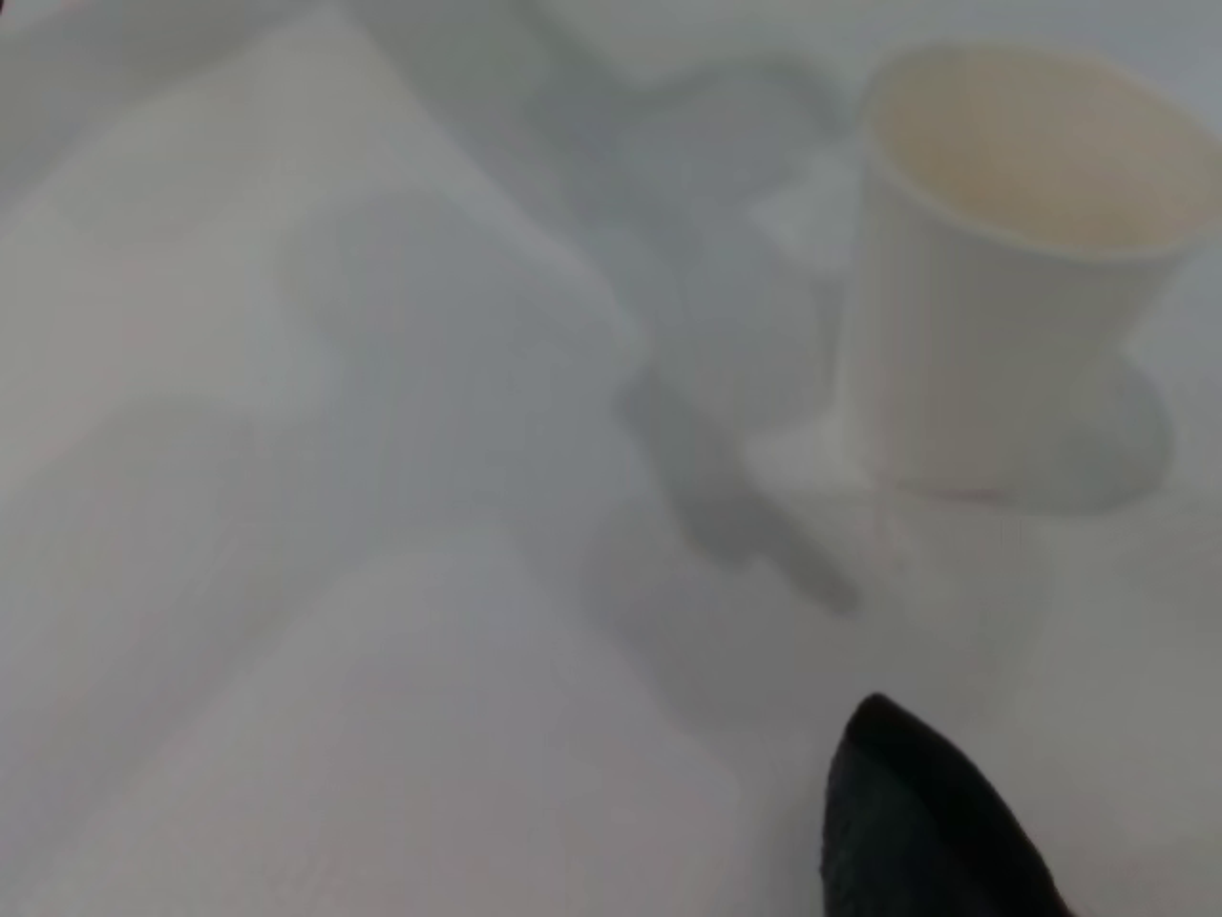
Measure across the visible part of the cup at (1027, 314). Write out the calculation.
True size ~ 10.0 cm
Opposite edges: (1009, 504), (1052, 55)
Size in the image = sqrt((1052 - 1009)**2 + (504 - 55)**2) = 451 px
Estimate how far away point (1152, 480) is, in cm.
28.1
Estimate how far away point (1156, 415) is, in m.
0.294
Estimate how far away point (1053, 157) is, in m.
0.253
